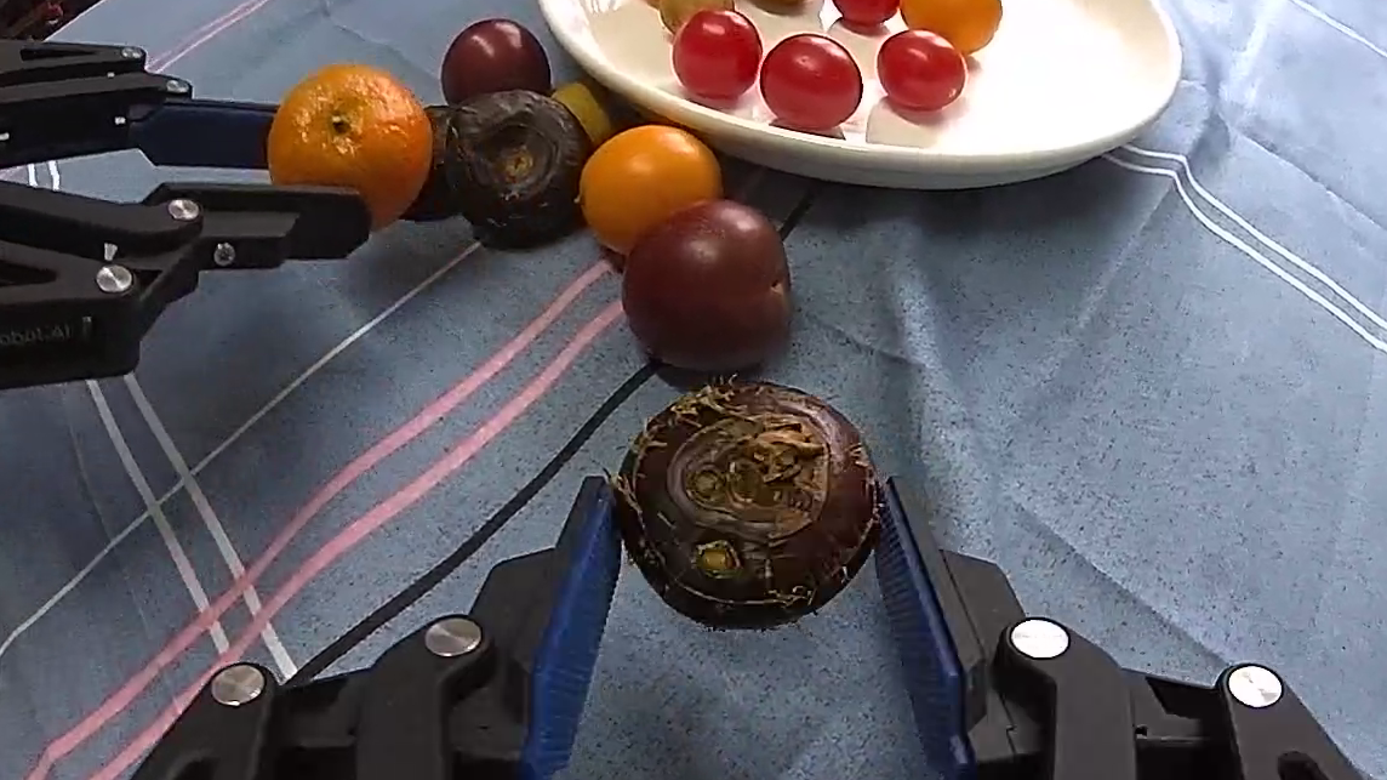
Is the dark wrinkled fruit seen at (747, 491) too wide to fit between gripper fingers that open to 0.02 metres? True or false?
True

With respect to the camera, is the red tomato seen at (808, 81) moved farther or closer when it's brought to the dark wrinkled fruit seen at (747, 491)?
Closer

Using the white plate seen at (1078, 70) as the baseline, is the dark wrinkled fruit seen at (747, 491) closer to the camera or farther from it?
Closer

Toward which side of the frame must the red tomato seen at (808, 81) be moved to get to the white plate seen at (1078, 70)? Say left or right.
Right

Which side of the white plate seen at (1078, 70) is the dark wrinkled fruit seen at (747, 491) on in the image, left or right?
Left

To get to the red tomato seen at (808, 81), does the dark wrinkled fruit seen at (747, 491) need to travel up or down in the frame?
Up

